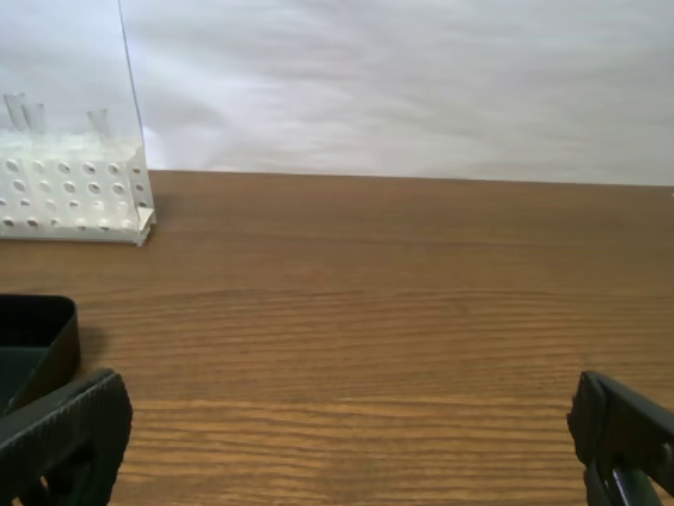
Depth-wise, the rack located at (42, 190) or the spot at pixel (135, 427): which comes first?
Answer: spot at pixel (135, 427)
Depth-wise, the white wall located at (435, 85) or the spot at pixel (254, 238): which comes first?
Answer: spot at pixel (254, 238)
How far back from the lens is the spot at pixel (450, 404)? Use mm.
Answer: 308
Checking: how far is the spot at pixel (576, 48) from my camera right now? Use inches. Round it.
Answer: 22
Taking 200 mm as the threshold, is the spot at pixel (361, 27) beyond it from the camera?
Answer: Yes.
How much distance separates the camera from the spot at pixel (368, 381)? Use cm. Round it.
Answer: 32
